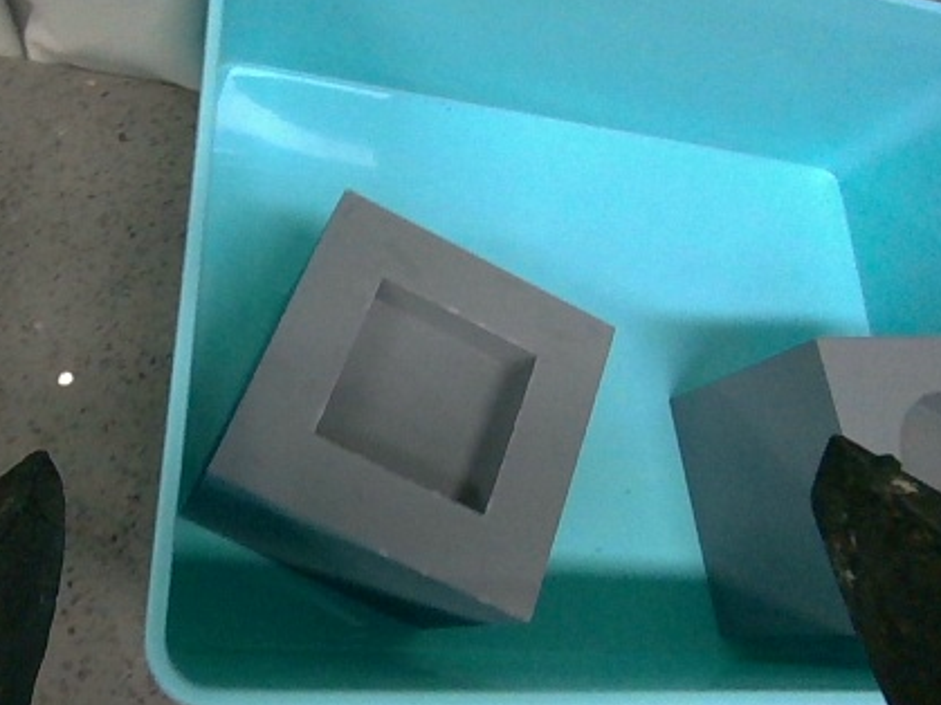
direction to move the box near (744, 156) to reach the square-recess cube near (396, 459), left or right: left
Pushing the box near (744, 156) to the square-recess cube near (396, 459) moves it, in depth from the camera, closer
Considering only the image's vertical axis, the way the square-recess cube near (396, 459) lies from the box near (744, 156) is down.
